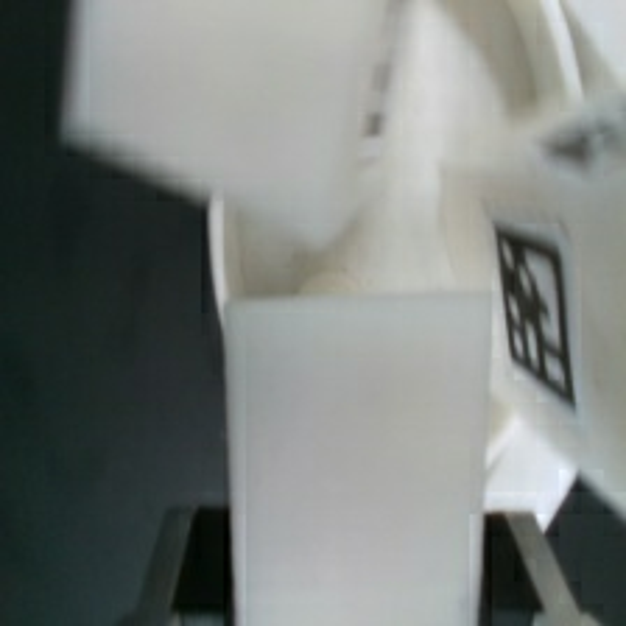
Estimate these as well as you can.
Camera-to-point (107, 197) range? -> 15.4 cm
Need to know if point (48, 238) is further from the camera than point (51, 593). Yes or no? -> No
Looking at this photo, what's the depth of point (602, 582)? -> 17.1 cm
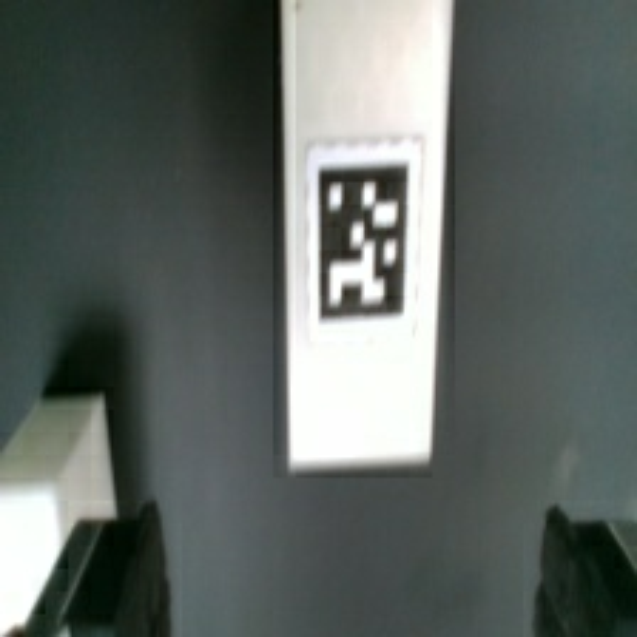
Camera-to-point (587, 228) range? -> 14.0 cm
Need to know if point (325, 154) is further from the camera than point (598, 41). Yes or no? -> No
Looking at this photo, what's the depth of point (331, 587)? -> 15.9 cm
